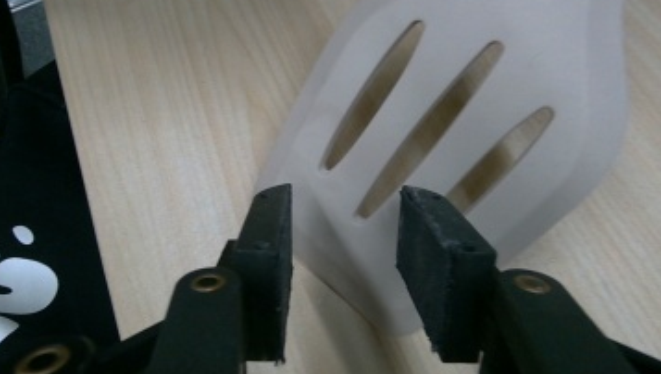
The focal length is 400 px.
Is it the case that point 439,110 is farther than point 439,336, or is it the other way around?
point 439,110

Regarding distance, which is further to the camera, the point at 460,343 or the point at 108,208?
the point at 108,208

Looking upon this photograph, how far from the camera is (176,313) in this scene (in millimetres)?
61

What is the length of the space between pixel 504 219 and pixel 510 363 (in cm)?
5.4

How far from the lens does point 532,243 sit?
0.118m

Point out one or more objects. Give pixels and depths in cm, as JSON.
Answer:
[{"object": "slotted spatula", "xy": [465, 130], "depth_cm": 11.0}]

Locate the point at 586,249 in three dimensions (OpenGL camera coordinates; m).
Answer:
(0.074, -0.018, -0.119)

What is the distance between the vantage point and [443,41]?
0.114 m

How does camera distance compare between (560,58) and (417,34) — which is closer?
(560,58)

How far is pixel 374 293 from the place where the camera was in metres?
0.120

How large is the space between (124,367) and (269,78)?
11.1 cm

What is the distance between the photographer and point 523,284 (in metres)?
0.068

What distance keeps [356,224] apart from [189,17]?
0.362ft

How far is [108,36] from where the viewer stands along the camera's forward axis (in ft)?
0.531

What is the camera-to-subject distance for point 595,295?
0.115 m

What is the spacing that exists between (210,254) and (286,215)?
0.050 meters

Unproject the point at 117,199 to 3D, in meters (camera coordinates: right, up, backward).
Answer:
(-0.075, -0.004, -0.138)

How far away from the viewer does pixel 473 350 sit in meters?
0.074
